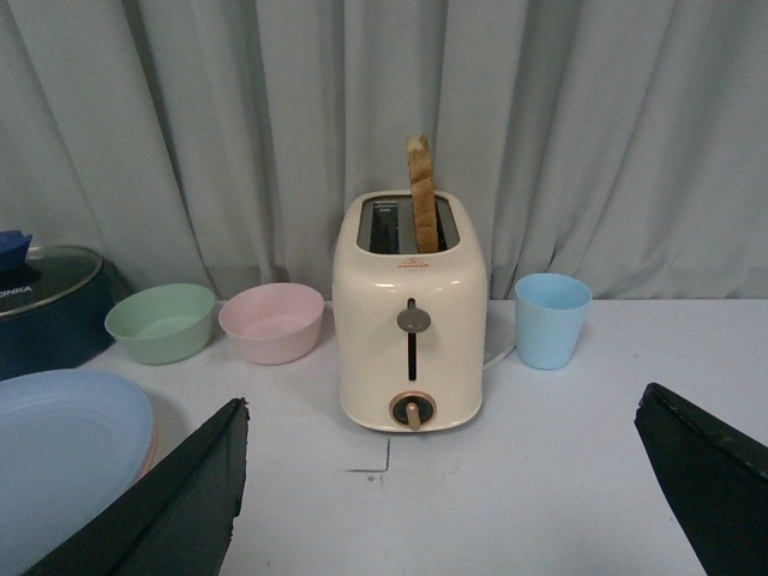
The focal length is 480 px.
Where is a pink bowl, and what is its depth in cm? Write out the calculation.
Pixel: (270, 321)
Endpoints: (220, 324), (321, 324)
Apparent size = 321 - 220 = 101 px
Physical size ≈ 11.4 cm
Depth = focal length · physical size / apparent size = 480 · 11.4 / 101 = 54.2 cm
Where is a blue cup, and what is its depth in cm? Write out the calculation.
Pixel: (537, 293)
Endpoints: (553, 274), (553, 369)
Apparent size = 369 - 274 = 95 px
Physical size ≈ 10.2 cm
Depth = focal length · physical size / apparent size = 480 · 10.2 / 95 = 51.5 cm
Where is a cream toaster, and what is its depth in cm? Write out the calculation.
Pixel: (409, 309)
Endpoints: (334, 311), (485, 311)
Apparent size = 485 - 334 = 151 px
Physical size ≈ 12.2 cm
Depth = focal length · physical size / apparent size = 480 · 12.2 / 151 = 38.8 cm
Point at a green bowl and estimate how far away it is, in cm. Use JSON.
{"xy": [161, 324], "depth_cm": 59.0}
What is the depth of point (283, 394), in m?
0.487
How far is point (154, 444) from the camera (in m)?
0.390
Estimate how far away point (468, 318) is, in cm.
37.4
